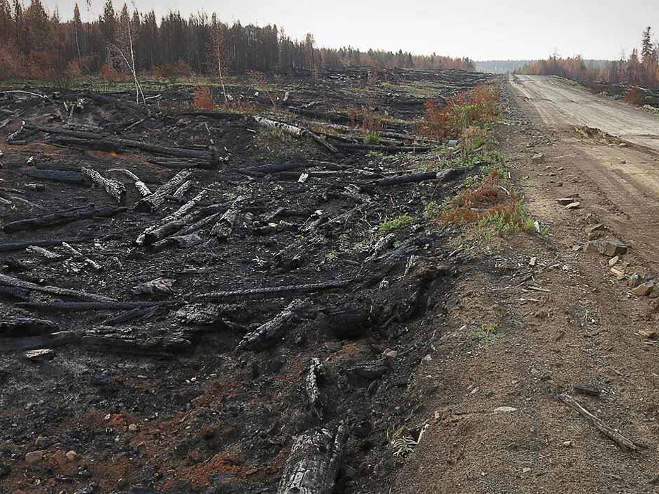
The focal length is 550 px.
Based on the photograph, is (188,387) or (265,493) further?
(188,387)

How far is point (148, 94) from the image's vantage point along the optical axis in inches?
1116

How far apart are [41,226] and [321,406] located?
8.24 meters

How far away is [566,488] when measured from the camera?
129 inches

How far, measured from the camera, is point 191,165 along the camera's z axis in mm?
15803

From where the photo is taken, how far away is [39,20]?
4257 centimetres

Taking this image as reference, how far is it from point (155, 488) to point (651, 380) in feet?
12.8

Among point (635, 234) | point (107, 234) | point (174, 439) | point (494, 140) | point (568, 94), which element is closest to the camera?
point (174, 439)

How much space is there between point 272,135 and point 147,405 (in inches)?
534

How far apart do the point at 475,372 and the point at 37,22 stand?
48.4m

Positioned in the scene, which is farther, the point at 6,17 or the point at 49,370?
the point at 6,17

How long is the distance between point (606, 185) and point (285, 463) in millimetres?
8146

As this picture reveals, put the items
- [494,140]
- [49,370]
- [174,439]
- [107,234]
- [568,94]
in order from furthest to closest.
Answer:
1. [568,94]
2. [494,140]
3. [107,234]
4. [49,370]
5. [174,439]

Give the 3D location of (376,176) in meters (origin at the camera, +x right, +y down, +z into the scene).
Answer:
(1.24, -1.88, 14.64)

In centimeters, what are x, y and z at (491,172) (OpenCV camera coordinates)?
(333, -154, 1154)

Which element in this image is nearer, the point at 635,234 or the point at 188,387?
the point at 188,387

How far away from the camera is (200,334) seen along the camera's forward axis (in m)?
6.72

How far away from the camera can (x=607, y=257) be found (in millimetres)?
6503

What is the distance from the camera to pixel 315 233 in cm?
1004

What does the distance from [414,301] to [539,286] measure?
1.33 meters

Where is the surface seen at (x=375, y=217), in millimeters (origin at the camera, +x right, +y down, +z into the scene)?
(900, -592, 10921)

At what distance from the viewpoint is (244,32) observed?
55.2m

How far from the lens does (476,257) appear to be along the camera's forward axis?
7007 millimetres
